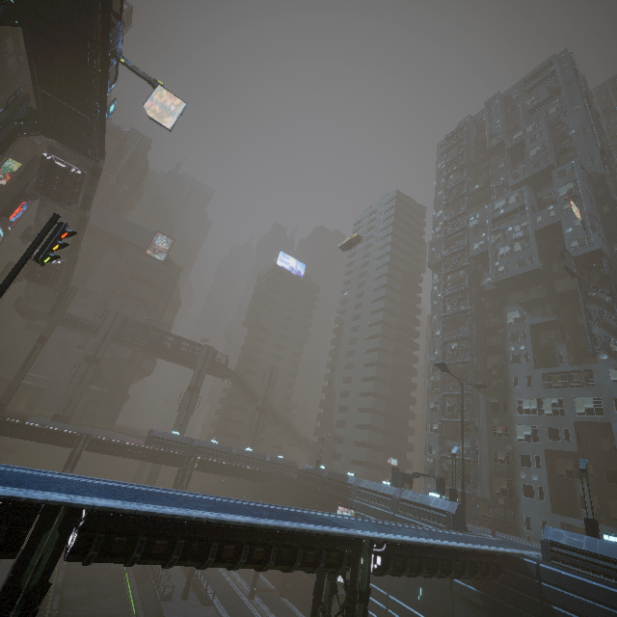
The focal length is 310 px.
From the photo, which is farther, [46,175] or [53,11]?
[46,175]

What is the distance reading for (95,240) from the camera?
69625 mm

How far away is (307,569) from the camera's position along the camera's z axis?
1393cm

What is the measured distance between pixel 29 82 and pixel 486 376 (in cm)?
7114

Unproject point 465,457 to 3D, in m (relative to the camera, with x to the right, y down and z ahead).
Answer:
(19.03, 18.09, 37.47)

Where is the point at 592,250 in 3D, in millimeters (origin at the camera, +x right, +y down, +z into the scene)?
(32096, -6594, 34875)

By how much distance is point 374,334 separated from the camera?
64562 millimetres

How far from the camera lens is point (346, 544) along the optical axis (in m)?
14.7

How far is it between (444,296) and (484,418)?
63.2ft

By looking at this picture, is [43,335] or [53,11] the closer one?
[53,11]

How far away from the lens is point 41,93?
27.0 m

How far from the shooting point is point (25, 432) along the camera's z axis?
114 feet

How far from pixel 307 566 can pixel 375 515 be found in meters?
20.3

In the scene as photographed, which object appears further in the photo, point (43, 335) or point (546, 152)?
point (546, 152)

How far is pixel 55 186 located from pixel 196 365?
113 ft

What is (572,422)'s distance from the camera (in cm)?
3253

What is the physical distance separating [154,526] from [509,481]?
3905 centimetres

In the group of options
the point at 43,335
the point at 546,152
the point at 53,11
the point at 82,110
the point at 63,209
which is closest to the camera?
the point at 53,11

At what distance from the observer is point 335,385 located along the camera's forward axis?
68.5 metres

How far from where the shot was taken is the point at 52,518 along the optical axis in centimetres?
995

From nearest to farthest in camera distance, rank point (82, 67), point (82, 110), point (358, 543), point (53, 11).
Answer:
point (358, 543) < point (53, 11) < point (82, 67) < point (82, 110)

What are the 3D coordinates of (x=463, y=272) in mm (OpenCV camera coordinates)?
(25345, -5922, 50531)

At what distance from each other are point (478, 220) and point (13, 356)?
84.6m
